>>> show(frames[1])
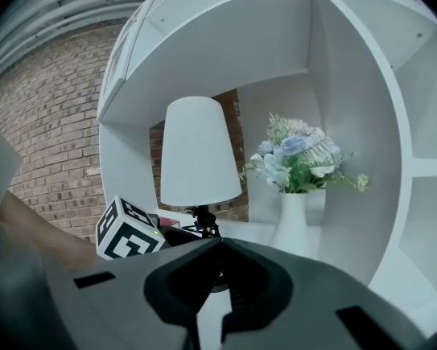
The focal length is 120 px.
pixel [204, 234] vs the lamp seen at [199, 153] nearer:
lamp seen at [199, 153]
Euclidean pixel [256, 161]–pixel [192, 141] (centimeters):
11.5
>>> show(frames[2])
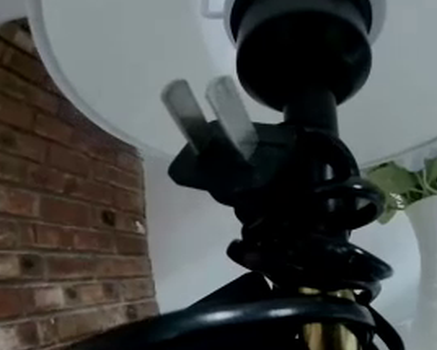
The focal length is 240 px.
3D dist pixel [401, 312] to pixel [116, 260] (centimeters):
65.1
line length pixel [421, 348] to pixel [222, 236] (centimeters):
55.2
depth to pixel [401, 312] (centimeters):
30.0
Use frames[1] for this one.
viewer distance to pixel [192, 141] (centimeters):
17.1
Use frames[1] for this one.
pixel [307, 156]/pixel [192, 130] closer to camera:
pixel [307, 156]
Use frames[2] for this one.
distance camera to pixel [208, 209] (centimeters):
68.5
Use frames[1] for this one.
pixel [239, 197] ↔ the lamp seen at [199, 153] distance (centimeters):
76.2
